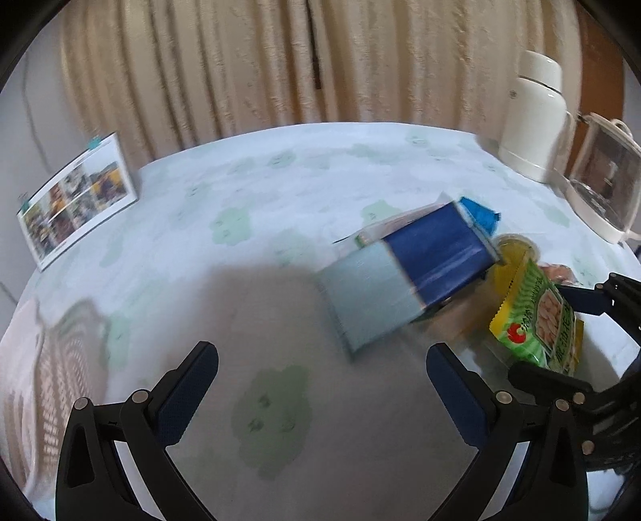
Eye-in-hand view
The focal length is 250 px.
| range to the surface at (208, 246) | 22 cm |
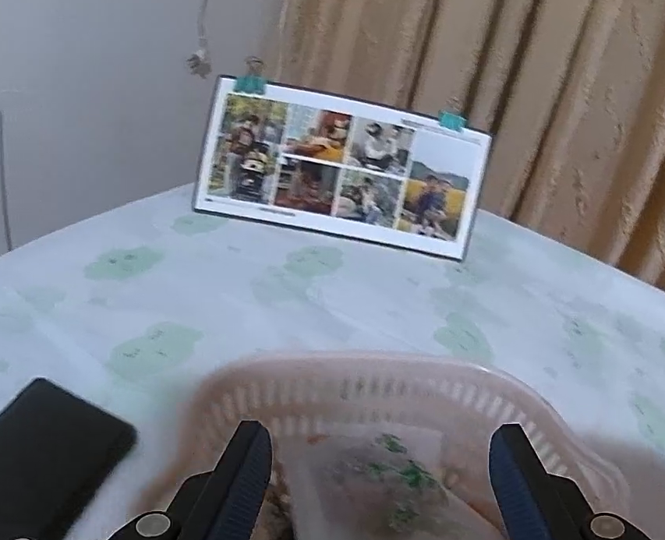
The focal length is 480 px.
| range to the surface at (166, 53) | 90 cm |
